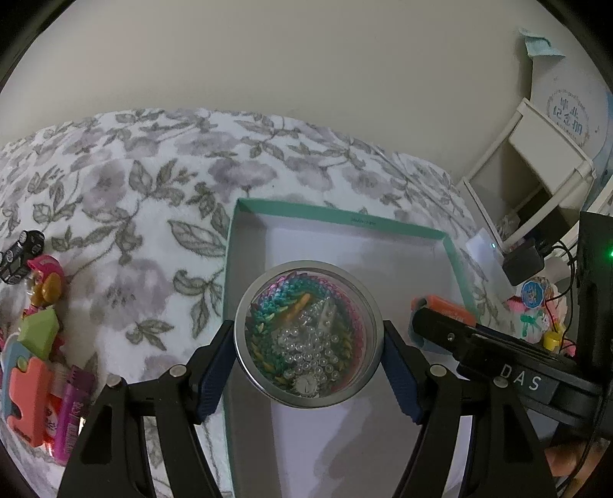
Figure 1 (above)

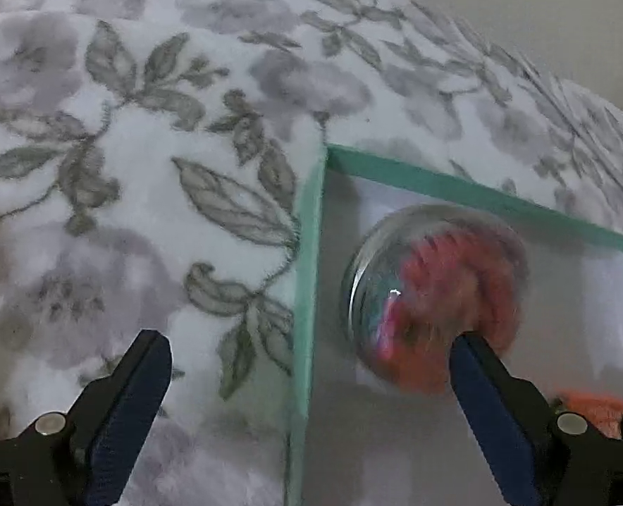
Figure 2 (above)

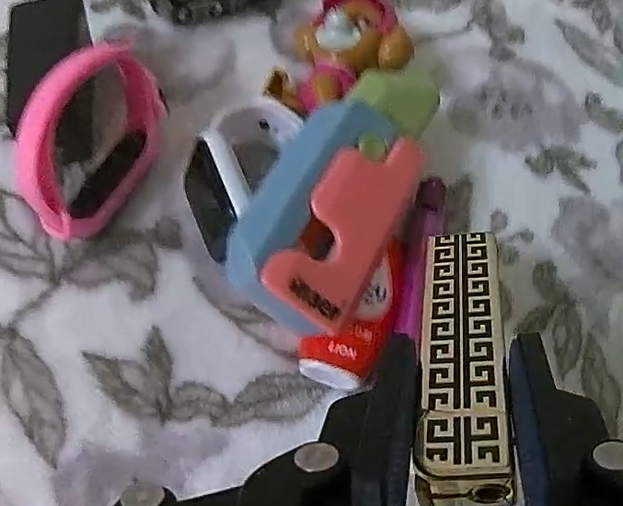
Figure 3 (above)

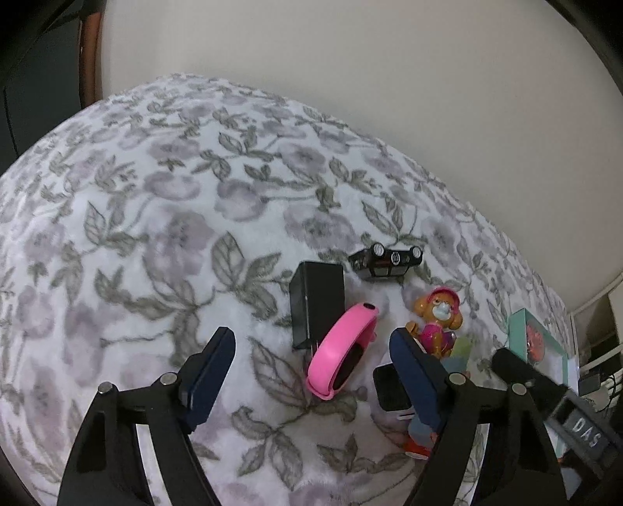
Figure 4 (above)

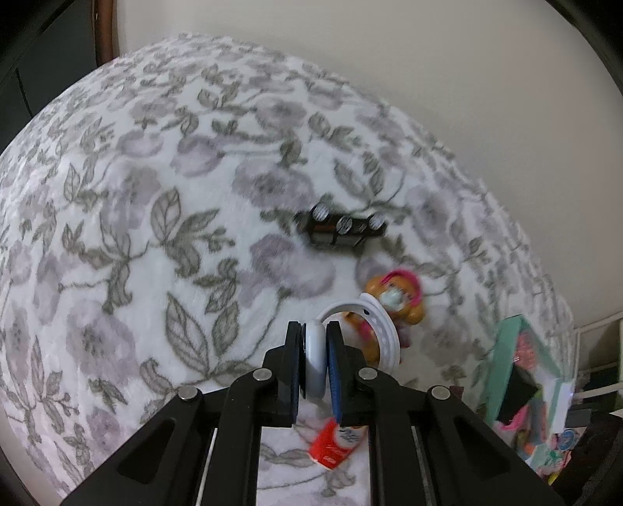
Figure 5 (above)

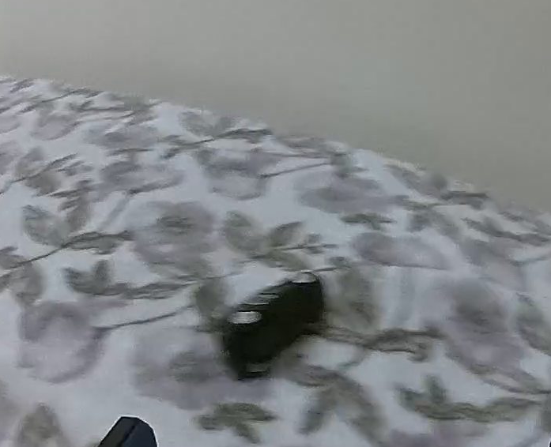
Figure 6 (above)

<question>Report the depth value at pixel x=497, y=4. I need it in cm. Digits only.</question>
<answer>37.1</answer>
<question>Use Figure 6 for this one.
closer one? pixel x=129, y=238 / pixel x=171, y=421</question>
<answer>pixel x=171, y=421</answer>
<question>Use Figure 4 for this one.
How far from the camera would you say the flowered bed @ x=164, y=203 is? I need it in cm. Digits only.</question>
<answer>18.8</answer>
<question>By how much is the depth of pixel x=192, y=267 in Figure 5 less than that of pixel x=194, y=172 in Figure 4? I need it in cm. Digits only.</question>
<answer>6.5</answer>
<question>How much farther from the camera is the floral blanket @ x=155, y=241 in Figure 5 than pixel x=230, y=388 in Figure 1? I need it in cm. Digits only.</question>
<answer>2.6</answer>
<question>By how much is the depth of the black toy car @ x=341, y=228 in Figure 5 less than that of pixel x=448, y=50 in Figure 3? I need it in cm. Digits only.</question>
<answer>7.8</answer>
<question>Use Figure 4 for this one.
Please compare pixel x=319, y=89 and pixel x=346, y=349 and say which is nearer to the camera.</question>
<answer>pixel x=346, y=349</answer>
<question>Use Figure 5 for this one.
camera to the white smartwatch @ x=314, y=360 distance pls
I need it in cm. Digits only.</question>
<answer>9.7</answer>
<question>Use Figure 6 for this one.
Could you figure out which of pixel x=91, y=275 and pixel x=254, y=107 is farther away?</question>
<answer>pixel x=254, y=107</answer>
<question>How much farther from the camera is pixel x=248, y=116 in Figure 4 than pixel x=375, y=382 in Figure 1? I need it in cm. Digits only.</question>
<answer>15.9</answer>
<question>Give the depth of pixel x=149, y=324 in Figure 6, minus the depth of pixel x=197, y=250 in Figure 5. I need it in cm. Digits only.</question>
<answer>9.9</answer>
